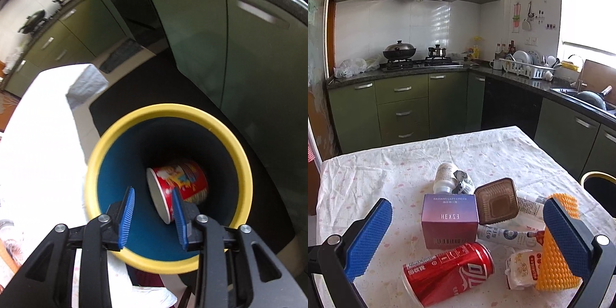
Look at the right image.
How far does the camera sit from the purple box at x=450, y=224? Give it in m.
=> approximately 0.237 m
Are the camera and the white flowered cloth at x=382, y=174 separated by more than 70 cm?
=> no
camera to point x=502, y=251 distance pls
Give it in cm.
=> approximately 27.4 cm
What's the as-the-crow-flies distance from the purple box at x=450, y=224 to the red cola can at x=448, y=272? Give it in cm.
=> approximately 6.8 cm
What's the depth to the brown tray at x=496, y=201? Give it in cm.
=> approximately 28.9 cm
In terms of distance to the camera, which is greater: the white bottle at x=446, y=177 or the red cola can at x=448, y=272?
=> the white bottle
